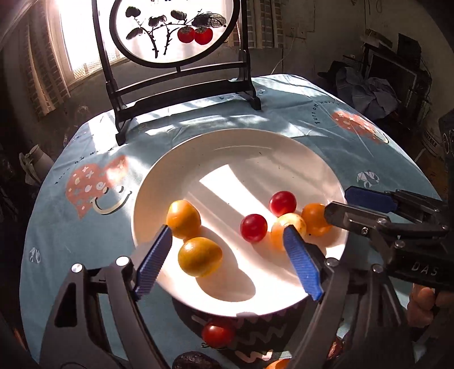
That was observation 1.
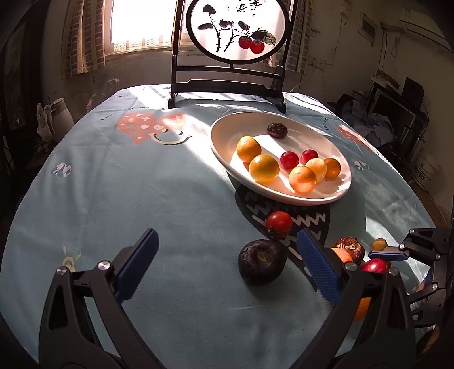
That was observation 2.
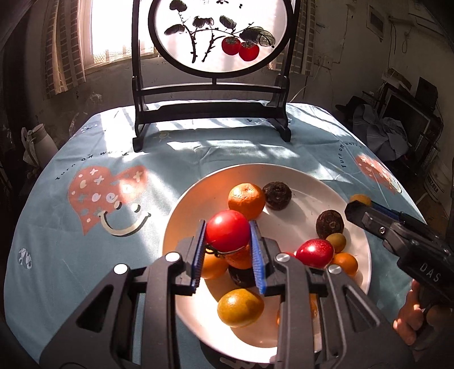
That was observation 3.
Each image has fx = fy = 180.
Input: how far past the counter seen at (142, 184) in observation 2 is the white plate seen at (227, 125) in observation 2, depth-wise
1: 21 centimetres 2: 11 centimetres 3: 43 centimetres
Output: 2
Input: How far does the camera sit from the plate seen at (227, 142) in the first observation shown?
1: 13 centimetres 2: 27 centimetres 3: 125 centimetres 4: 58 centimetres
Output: 2
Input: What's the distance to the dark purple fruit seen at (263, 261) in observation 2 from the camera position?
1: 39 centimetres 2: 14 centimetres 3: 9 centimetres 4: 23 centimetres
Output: 2
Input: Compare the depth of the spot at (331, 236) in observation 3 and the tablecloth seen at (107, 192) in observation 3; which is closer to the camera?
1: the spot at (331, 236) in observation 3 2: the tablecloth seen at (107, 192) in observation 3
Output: 1
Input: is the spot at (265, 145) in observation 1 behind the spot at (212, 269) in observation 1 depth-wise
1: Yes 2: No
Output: 1
